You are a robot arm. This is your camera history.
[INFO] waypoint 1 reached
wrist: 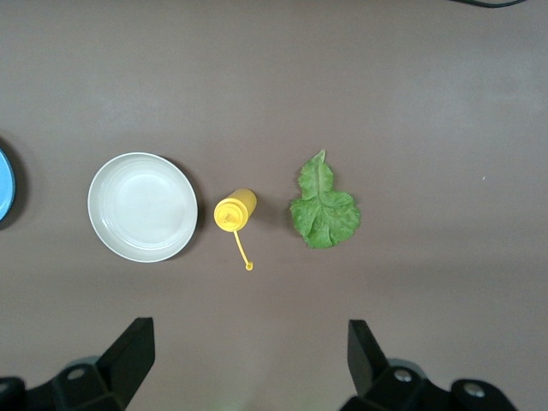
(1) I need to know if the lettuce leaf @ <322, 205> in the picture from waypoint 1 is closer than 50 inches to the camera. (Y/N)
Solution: Y.
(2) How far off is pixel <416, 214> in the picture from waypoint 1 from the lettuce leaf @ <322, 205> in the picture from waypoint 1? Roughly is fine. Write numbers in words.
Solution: Seven inches.
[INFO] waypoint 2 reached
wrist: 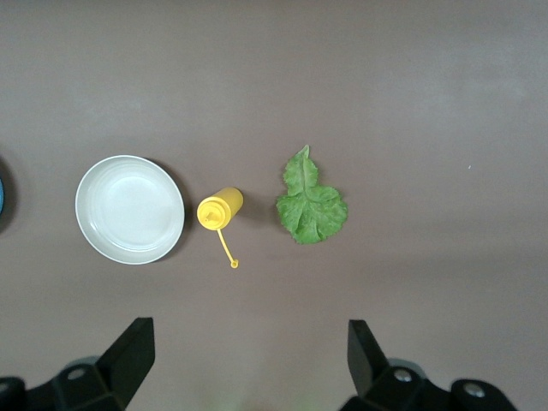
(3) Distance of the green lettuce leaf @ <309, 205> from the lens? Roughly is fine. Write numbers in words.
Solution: Twenty-three inches.
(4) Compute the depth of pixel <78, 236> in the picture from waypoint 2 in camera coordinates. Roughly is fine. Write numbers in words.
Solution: Twenty-five inches.
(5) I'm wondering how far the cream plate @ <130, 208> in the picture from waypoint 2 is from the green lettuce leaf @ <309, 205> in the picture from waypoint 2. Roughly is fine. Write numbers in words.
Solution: Thirteen inches.
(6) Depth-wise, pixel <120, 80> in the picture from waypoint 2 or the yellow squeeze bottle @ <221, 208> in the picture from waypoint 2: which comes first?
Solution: The yellow squeeze bottle @ <221, 208> in the picture from waypoint 2.
